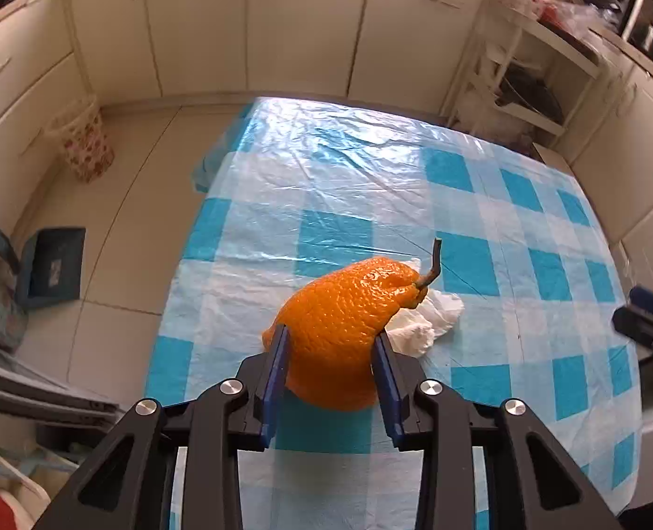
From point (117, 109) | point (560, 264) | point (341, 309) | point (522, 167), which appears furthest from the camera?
point (117, 109)

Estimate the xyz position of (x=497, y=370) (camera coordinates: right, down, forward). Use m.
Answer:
(0.127, 0.079, 0.177)

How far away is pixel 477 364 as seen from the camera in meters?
0.179

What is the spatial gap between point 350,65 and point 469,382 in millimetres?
996

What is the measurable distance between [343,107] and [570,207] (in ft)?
1.087

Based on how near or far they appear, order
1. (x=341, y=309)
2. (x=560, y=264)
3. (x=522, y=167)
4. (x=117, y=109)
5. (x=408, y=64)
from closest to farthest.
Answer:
(x=341, y=309)
(x=560, y=264)
(x=522, y=167)
(x=408, y=64)
(x=117, y=109)

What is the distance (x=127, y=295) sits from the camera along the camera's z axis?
592mm

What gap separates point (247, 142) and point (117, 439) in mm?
259

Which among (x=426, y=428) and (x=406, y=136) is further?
(x=406, y=136)

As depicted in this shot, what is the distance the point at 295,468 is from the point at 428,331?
117mm

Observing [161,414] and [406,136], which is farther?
[406,136]

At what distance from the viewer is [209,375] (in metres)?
0.153

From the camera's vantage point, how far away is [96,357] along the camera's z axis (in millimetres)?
505

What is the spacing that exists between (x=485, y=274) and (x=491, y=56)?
81.6 cm

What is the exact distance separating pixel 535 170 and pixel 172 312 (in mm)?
444

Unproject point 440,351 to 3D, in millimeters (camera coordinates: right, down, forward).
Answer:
(78, 60, 181)

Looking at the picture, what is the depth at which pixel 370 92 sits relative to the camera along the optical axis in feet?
2.965

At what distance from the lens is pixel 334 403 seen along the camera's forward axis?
12.0 cm

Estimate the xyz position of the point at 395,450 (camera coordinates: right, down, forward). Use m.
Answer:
(0.041, 0.113, 0.146)

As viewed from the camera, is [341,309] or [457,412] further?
[341,309]

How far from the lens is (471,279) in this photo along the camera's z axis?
0.212m

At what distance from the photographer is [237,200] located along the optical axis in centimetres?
21.7

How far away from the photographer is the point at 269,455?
13.6 cm
